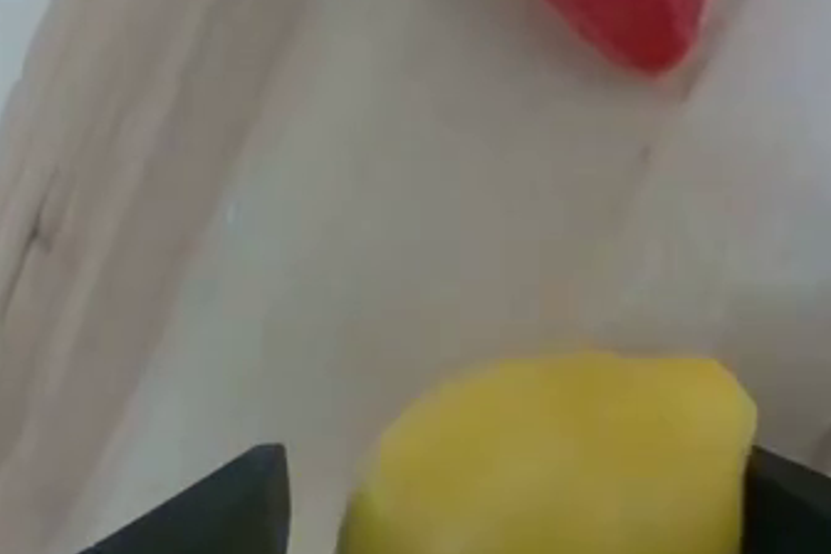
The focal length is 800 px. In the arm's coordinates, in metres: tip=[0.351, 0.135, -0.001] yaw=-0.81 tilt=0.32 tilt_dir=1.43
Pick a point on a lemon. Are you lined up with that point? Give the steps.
Lemon: pixel (542, 540)
Where the gripper would land: (501, 468)
Offset right in the picture: about 0.006 m
Offset up in the picture: about -0.001 m
Picture right, in the arm's axes = (cos(yaw), sin(yaw)) = (cos(-0.81), sin(-0.81)) = (0.689, -0.724)
Picture up, in the arm's axes = (-sin(yaw), cos(yaw)) = (0.724, 0.689)
Move = offset right * picture right + offset up * picture up = 0.006 * (0.689, -0.724) + (-0.001) * (0.724, 0.689) = (0.003, -0.005) m
New position = tip + move = (0.351, 0.135) + (0.003, -0.005) = (0.354, 0.130) m
Length of the move = sqrt(0.003^2 + (-0.005)^2) = 0.006 m
Lined up (within 0.02 m)? 0.006 < 0.02, so yes
